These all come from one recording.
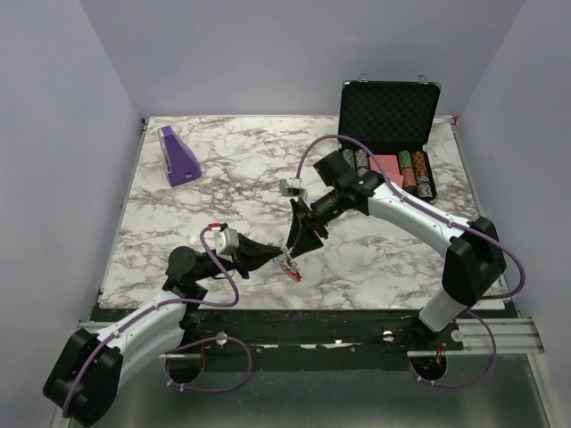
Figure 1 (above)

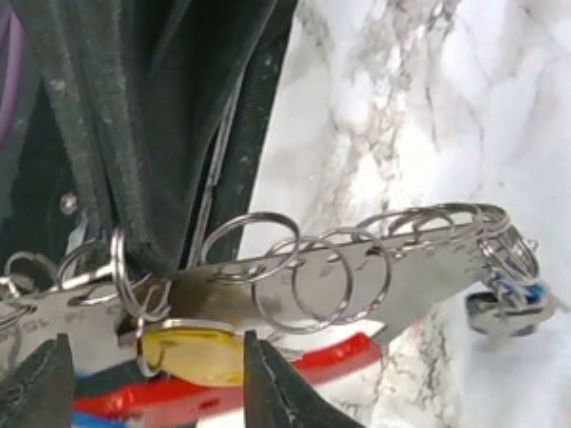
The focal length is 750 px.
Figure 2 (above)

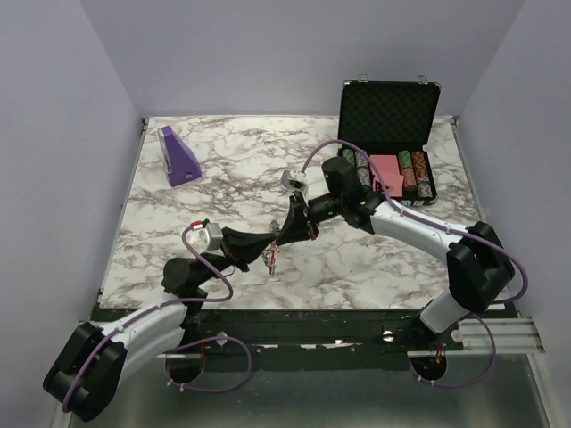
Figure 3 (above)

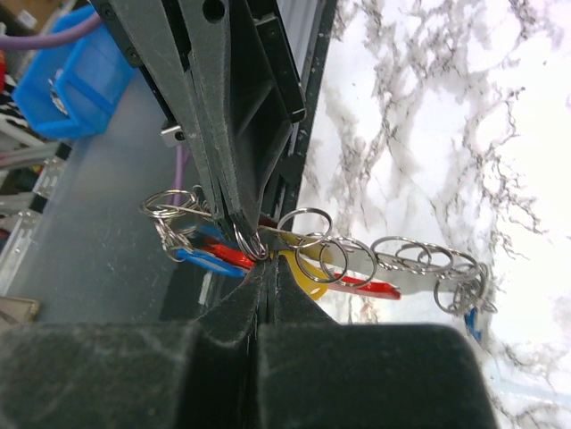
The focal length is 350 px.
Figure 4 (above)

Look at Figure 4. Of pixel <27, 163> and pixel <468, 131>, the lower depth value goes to pixel <468, 131>.
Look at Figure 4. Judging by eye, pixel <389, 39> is 43.7 centimetres from the camera.
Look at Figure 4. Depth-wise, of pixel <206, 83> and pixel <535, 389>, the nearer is pixel <206, 83>.
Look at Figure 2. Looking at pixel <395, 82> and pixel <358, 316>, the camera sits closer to pixel <358, 316>.
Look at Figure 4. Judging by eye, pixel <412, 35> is 42.1 centimetres from the camera.
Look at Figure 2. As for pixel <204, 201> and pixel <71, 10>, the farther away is pixel <204, 201>.
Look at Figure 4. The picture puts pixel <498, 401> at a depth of 24.5 centimetres.
